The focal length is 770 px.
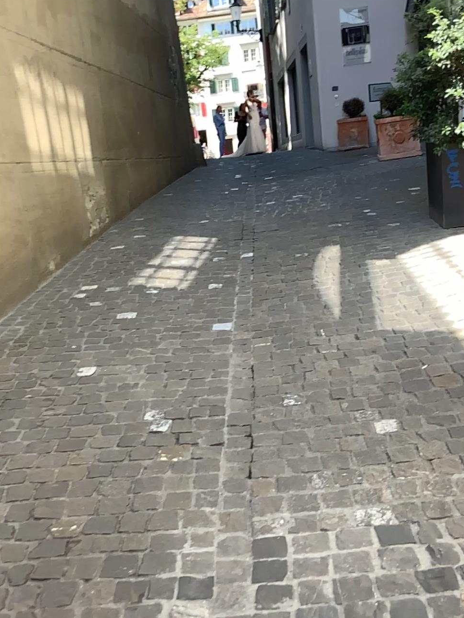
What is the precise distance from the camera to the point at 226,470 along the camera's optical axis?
269 cm

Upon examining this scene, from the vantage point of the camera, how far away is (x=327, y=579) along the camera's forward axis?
206cm

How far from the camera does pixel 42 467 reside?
280 cm

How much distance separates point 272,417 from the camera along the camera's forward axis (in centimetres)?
305

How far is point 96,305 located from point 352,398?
2.12 metres

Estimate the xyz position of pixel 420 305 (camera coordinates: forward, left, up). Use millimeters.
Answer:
(3990, -976, 18)

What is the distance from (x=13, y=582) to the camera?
2171 mm

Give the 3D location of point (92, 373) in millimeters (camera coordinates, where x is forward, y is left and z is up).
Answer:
(3641, 661, -308)

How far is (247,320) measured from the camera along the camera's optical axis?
420cm

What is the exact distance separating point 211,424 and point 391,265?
2133mm

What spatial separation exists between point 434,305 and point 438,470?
1.60m

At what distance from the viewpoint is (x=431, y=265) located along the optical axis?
4597mm

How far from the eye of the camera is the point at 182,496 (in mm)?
2556

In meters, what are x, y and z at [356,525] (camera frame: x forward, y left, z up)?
(2.28, -0.37, -0.64)

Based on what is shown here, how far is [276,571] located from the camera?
212cm
